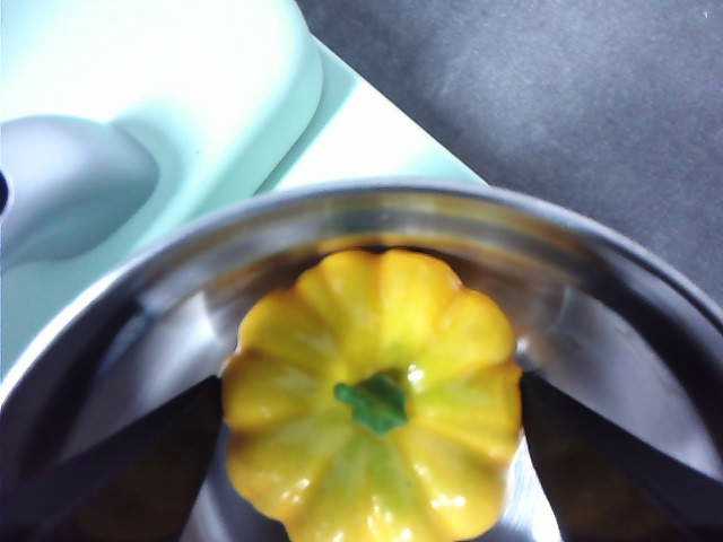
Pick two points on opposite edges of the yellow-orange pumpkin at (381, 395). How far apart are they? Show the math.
Real size ≈ 6.2 cm
Opposite edges: (224, 395), (519, 395)
Size in the image = 519 - 224 = 295 px
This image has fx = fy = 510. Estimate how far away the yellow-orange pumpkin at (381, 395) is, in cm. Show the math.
Distance from the camera = focal length × real size / size in the image = 510 × 6.2 / 295 = 10.7 cm
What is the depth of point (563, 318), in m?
0.137
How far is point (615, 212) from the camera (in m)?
0.223
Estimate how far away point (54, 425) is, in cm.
12.2
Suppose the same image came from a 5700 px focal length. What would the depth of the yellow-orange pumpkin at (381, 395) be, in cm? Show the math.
Distance from the camera = focal length × real size / size in the image = 5700 × 6.2 / 295 = 119.8 cm
